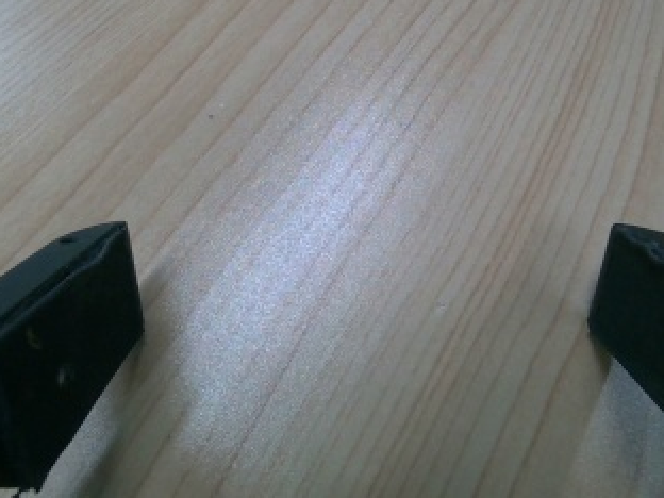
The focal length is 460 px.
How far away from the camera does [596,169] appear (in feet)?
0.37

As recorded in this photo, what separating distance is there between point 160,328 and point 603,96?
123 mm

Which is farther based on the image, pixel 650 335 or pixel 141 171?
pixel 141 171

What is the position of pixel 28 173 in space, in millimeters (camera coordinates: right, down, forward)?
(-72, -18, 110)

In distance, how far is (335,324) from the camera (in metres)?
0.10

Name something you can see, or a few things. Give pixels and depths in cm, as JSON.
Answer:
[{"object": "bare table", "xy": [364, 152], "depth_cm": 11.3}]

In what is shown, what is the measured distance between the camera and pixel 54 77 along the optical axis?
0.12 m

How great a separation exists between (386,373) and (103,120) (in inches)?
3.62

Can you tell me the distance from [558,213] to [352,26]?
0.246 feet

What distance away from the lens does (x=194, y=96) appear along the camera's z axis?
11.9 centimetres

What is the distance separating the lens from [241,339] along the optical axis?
0.10 metres

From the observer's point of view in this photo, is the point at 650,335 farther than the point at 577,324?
No

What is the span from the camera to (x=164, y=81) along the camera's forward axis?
120 millimetres

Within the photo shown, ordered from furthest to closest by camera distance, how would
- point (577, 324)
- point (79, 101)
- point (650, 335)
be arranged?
point (79, 101), point (577, 324), point (650, 335)

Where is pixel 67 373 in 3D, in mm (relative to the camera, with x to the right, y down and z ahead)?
(-38, 18, 67)

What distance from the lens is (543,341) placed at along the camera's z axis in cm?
9.6

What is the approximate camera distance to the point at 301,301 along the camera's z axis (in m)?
0.10

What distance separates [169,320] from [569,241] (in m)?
0.09
